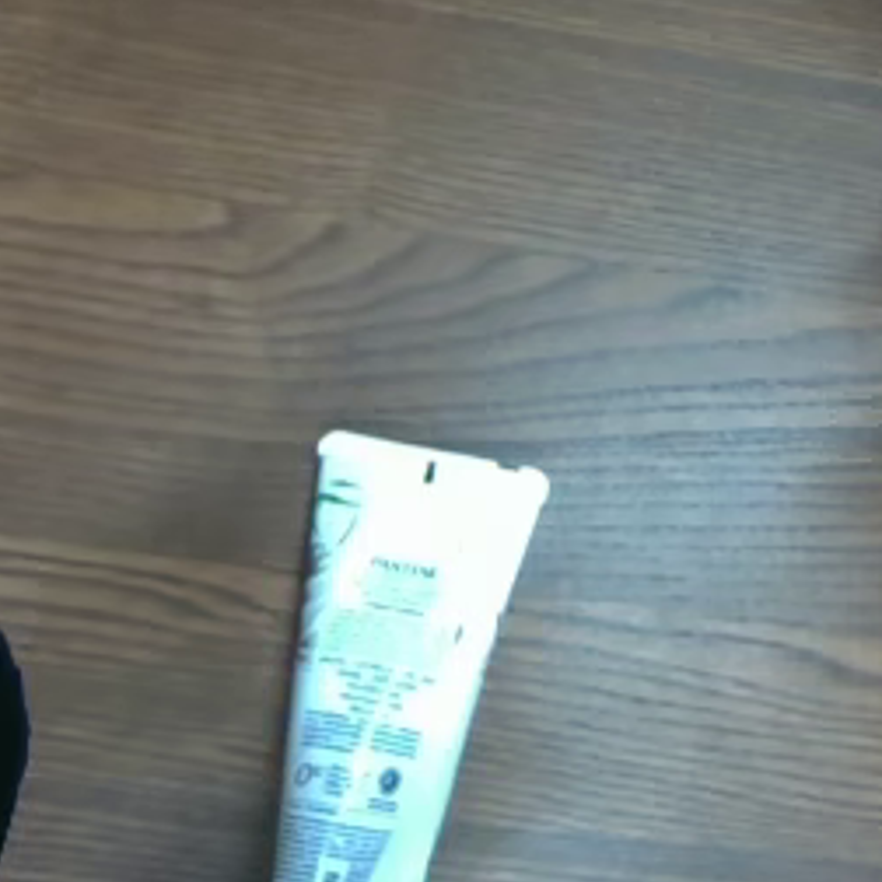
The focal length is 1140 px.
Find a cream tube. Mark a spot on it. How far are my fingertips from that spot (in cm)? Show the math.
Where the fingertips would meet: at (595, 692), depth ≈ 9.5 cm
Cream tube: at (425, 516), depth ≈ 37.0 cm
Ahead = object depth − fingertip depth = 37.0 − 9.5 = 27.5 cm
Right of the fingertips ≈ -5.8 cm
Down from the fingertips ≈ 4.0 cm
Distance = √(ahead² + right² + down²) = √(27.5² + (-5.8)² + 4.0²) = 28.4 cm
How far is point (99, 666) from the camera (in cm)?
36.1
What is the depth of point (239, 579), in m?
0.373
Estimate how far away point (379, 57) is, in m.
0.428
